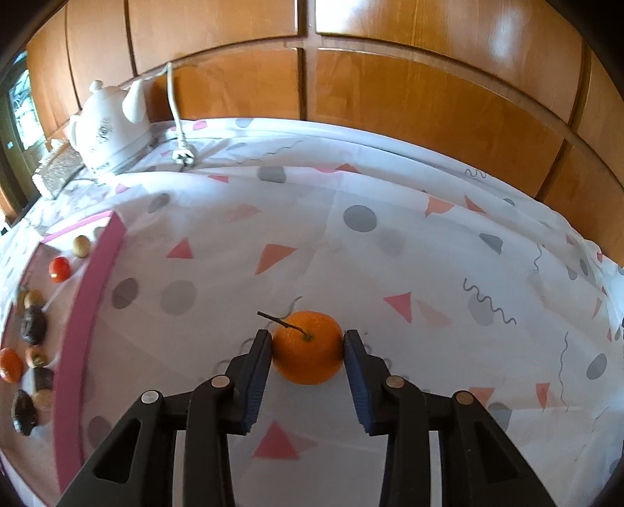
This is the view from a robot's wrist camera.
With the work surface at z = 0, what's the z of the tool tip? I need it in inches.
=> 0.6 in
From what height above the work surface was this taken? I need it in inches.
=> 5.6 in
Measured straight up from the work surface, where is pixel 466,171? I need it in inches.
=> 0.9 in
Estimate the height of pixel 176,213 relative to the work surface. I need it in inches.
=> 0.0 in
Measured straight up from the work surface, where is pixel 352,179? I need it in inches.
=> 1.0 in
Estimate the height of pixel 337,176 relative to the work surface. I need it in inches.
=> 1.0 in
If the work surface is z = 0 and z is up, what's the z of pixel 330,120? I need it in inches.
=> 1.2 in
